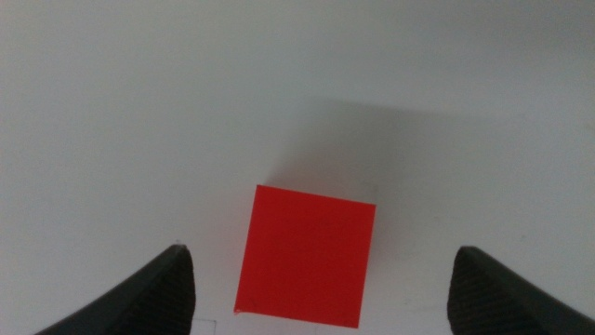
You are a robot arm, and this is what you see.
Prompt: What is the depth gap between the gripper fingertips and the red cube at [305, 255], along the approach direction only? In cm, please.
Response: 4.7 cm

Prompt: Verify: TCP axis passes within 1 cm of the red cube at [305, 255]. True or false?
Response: false

